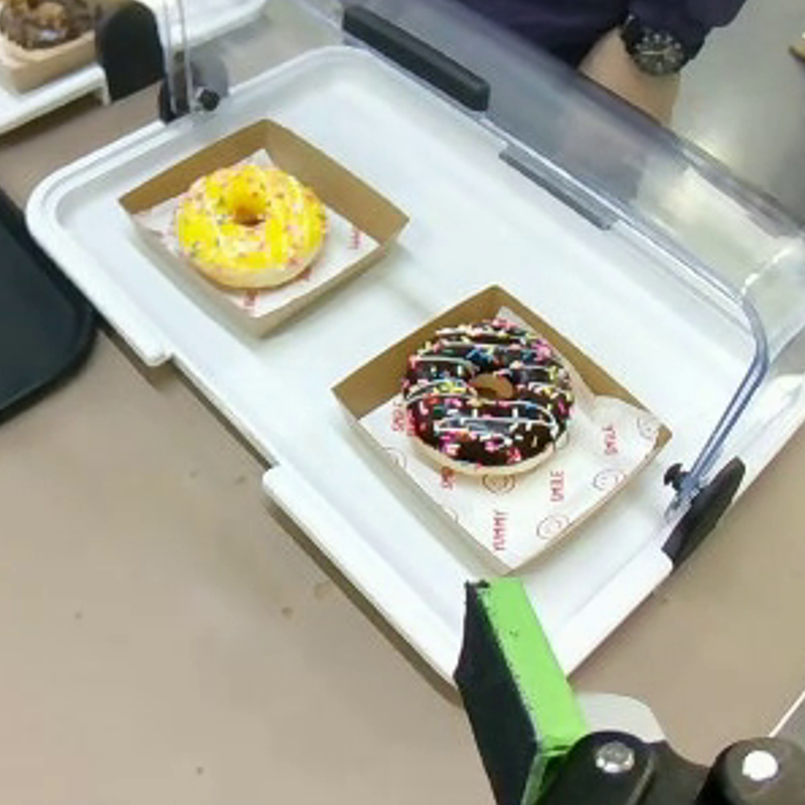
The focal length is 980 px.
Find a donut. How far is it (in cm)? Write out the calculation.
Location: (486, 388)
Endpoints: (408, 415), (571, 382)
Span in the image = √((571 - 408)² + (415 - 382)²) = 166 px
Physical span ≈ 9.1 cm
Distance from the camera = focal length · physical span / span in the image = 980 · 9.1 / 166 = 53.7 cm
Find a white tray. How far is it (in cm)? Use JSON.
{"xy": [353, 104], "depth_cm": 73.7}
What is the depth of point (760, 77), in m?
2.241
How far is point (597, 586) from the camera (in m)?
0.470
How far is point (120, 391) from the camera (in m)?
0.568
